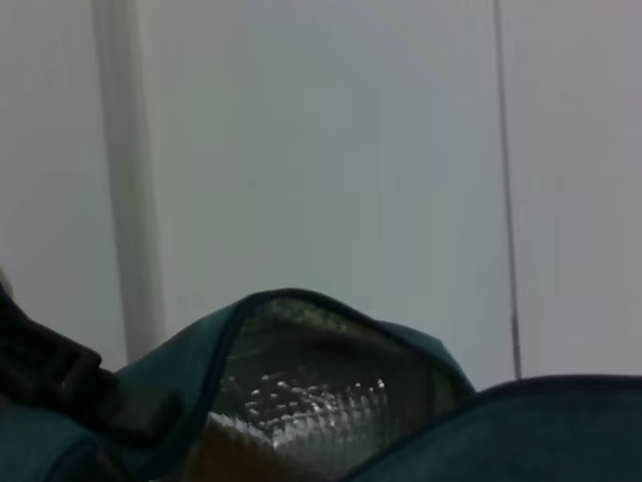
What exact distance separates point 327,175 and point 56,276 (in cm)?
67.3

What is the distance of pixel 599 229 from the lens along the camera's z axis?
53.4 cm

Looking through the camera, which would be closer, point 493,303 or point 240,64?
point 493,303

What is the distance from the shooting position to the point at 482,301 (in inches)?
24.77

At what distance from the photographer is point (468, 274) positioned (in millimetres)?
638

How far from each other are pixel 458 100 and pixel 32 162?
839 millimetres

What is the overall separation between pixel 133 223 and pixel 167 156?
194 mm

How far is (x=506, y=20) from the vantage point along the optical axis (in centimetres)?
57.6

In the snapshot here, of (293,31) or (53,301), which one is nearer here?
(293,31)

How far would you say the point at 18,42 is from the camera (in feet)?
4.226

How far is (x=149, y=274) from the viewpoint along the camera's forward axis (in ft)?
4.409

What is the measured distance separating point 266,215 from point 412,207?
0.267 m

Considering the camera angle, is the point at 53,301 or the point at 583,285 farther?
the point at 53,301

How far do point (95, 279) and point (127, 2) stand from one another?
15.12 inches

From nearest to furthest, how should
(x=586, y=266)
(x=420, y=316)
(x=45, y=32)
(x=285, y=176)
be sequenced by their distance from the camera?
1. (x=586, y=266)
2. (x=420, y=316)
3. (x=285, y=176)
4. (x=45, y=32)

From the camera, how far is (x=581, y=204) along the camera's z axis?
0.543m

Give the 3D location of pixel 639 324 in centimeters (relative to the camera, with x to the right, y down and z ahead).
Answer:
(16.5, 4.4, 51.9)

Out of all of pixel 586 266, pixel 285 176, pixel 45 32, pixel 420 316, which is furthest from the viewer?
pixel 45 32

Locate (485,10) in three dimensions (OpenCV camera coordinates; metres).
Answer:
(0.097, -0.137, 0.591)

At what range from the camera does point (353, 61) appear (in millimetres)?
740

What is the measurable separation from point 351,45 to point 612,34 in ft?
0.874

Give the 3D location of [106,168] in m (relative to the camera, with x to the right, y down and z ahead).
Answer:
(-0.300, -0.101, 1.343)

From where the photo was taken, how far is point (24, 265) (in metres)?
1.334
